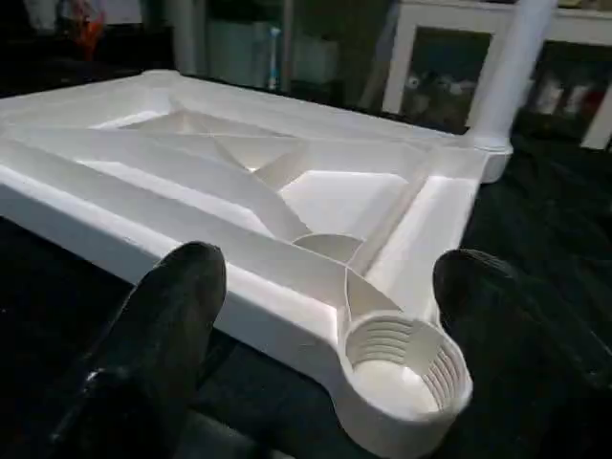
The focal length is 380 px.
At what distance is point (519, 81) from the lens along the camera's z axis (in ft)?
1.22

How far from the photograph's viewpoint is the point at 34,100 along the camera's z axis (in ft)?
1.27

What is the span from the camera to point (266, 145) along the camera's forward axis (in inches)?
13.59

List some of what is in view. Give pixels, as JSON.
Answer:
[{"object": "empty corner socket", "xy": [402, 368]}]

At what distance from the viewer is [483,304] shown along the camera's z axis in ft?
0.26

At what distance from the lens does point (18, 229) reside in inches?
9.63

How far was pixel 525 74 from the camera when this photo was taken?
0.37 metres

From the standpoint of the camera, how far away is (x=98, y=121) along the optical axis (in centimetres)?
42.3

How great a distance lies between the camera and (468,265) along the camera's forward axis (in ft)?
0.28
